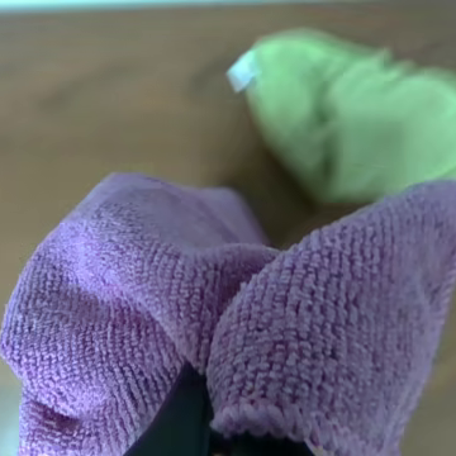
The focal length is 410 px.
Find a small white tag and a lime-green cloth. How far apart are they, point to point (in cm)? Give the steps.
Small white tag: pixel (242, 71), depth ≈ 36.1 cm
Lime-green cloth: pixel (378, 126), depth ≈ 30.2 cm
Offset across the image ≈ 11.5 cm
Depth offset = 36.1 − 30.2 = 5.9 cm
Distance = √(offset across the image² + depth offset²) = √(11.5² + 5.9²) = 12.9 cm
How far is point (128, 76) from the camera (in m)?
0.375
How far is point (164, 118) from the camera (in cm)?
36.5
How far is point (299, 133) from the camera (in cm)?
33.2
